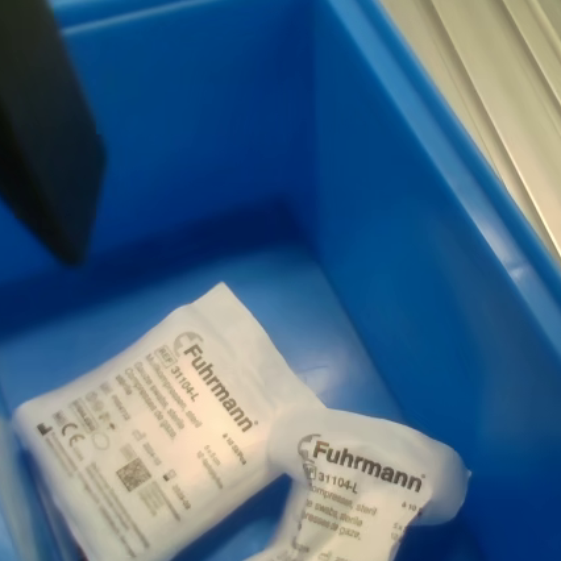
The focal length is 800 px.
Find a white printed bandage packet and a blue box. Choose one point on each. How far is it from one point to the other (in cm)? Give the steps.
White printed bandage packet: at (148, 447), depth ≈ 26.4 cm
Blue box: at (291, 163), depth ≈ 32.0 cm
Offset in the image plane ≈ 10.9 cm
Depth offset = 32.0 − 26.4 = 5.6 cm
Straight-line distance = √(offset in the image plane² + depth offset²) = √(10.9² + 5.6²) = 12.3 cm
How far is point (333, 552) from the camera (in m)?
0.237
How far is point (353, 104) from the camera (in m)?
0.257
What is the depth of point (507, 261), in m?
0.212
